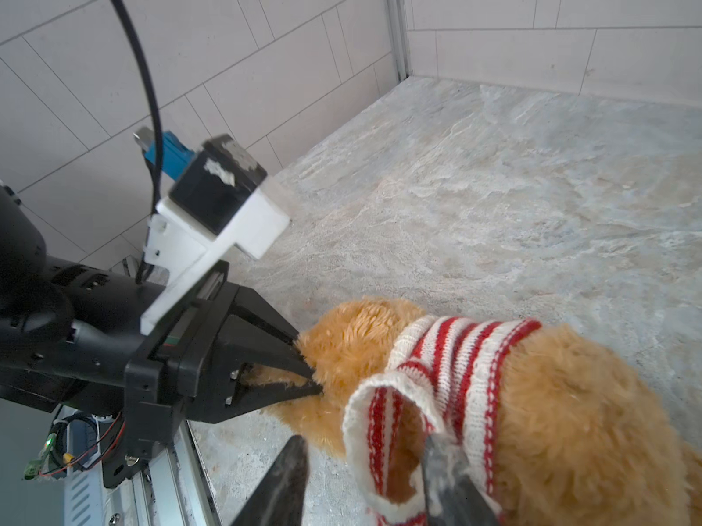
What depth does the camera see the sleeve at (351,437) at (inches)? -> around 4.8 in
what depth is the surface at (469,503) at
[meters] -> around 0.061 m
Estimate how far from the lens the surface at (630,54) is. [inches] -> around 17.2 in
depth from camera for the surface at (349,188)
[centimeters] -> around 51.2 cm
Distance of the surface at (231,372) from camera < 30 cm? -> yes
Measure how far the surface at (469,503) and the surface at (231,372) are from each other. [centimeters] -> around 13.9 cm
